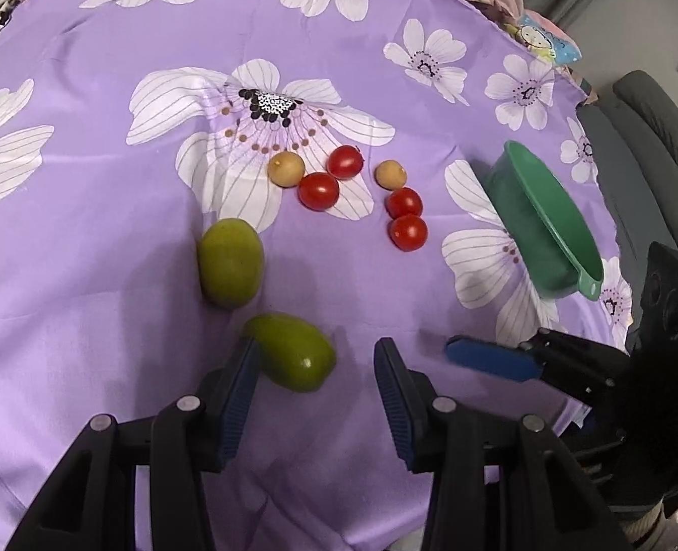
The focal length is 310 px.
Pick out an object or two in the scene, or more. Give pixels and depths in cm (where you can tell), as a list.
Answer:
- grey sofa [657,140]
- small toy [541,37]
- green bowl [516,210]: 26.1 cm

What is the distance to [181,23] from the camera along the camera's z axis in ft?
0.855

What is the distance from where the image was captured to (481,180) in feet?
1.091

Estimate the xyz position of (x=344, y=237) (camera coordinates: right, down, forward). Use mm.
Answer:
(4, -26, 215)

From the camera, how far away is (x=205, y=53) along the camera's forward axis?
9.81 inches

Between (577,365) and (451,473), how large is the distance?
0.136 metres

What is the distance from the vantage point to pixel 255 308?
0.522 ft

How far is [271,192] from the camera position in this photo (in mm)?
204

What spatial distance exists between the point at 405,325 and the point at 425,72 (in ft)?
1.989

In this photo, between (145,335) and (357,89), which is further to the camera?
(357,89)

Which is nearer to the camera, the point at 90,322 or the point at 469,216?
the point at 90,322

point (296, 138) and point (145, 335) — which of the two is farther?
point (296, 138)

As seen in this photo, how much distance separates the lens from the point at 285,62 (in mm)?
301

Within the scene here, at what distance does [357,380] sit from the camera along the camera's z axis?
166 mm

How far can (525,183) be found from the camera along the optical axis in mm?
247

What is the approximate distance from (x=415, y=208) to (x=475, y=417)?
19.0 centimetres

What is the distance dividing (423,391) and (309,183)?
0.156m

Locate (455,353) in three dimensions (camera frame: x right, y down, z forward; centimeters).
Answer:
(6.6, 4.4, 16.2)
